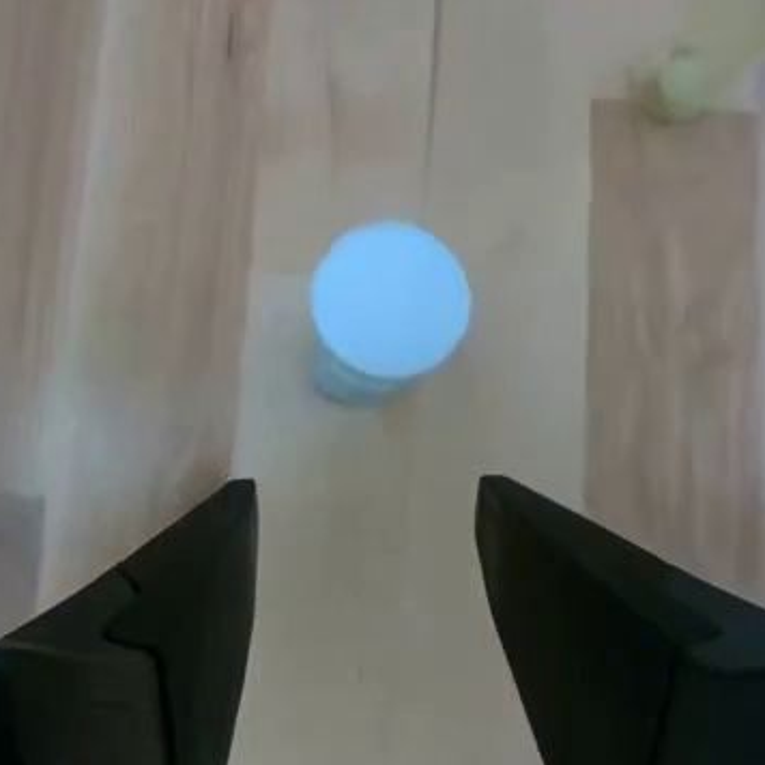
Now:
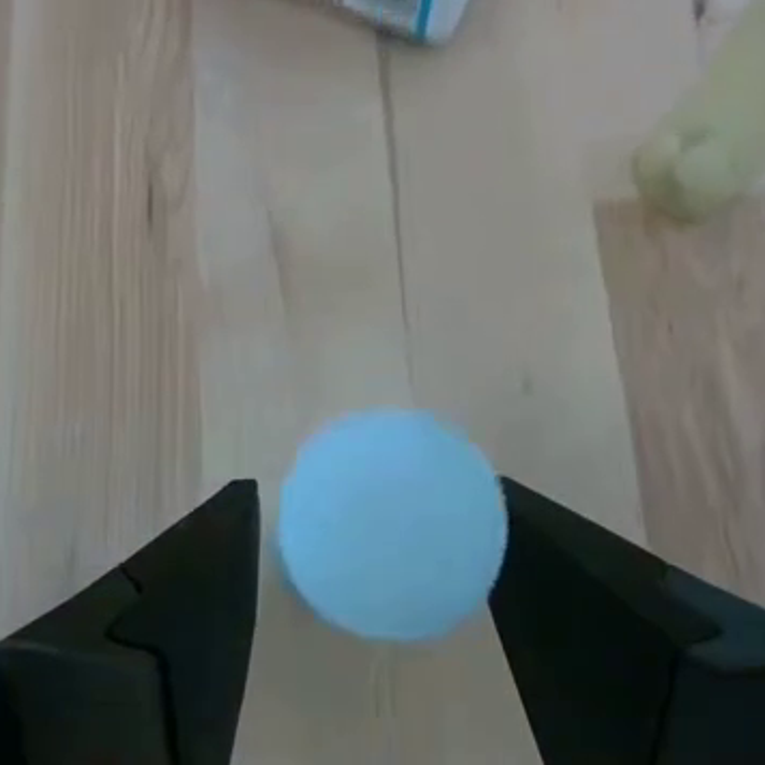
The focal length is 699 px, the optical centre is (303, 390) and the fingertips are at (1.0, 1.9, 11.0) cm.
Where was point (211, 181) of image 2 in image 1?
[283, 28]
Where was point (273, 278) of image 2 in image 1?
[326, 114]
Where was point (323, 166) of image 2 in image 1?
[378, 32]
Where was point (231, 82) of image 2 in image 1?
out of view
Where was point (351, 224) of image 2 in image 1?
[394, 84]
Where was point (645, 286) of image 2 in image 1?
[623, 175]
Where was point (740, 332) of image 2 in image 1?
[688, 223]
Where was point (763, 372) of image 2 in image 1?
[700, 256]
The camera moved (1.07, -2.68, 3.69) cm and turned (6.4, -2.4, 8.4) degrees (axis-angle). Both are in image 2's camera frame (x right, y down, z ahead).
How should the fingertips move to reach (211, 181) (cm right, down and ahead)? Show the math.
Match in image 1: (283, 28)
Lens distortion: small
Without the rotation = (283, 28) rotated by (-6.4, 2.4, -8.4) degrees = (268, 127)
Parallax in x = 268 - 211 = 57 px
Pixels from centre = 268 - 303 = -35 px
Depth = (focal length × move right - pixels from centre × move ahead) / parallax = (699 × 1.07 - (-35) × 3.69) / 57 = (747.93 - (-129.15)) / 57 = 877.08 / 57 = 15.4 cm
Right of the camera = (x - centre x) × depth / focal length = (211 - 303) × 15.4 / 699 = -2.0 cm
Down from the camera = (y - centre y) × depth / focal length = (181 - 390) × 15.4 / 699 = -4.6 cm
Offset = (right, down, depth) - fingertips = (-2.0, -4.6, 15.4) - (1.0, 1.9, 11.0) = (-3.0, -6.5, 4.4) cm
Between the fingers? no
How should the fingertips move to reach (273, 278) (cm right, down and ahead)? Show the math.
Match in image 1: (326, 114)
Lens distortion: small
Without the rotation = (326, 114) rotated by (-6.4, 2.4, -8.4) degrees = (320, 198)
Parallax in y = 198 - 278 = -80 px
Pixels from centre = 198 - 390 = -192 px
Depth = (focal length × move down - pixels from centre × move ahead) / parallax = (699 × (-2.68) - (-192) × 3.69) / (-80) = (-1873.32 - (-708.48)) / (-80) = -1164.84 / (-80) = 14.6 cm
Right of the camera = (x - centre x) × depth / focal length = (273 - 303) × 14.6 / 699 = -0.6 cm
Down from the camera = (y - centre y) × depth / focal length = (278 - 390) × 14.6 / 699 = -2.3 cm
Offset = (right, down, depth) - fingertips = (-0.6, -2.3, 14.6) - (1.0, 1.9, 11.0) = (-1.6, -4.2, 3.6) cm
Between the fingers? no
